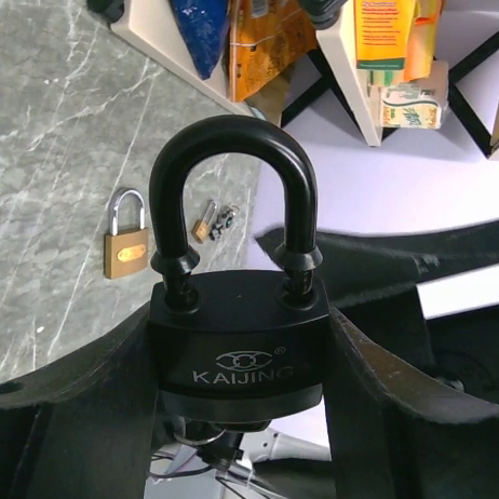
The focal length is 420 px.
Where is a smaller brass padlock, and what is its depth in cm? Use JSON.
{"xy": [126, 247], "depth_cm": 48.2}
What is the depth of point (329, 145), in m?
0.831
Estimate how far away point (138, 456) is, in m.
0.108
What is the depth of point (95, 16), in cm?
39.3
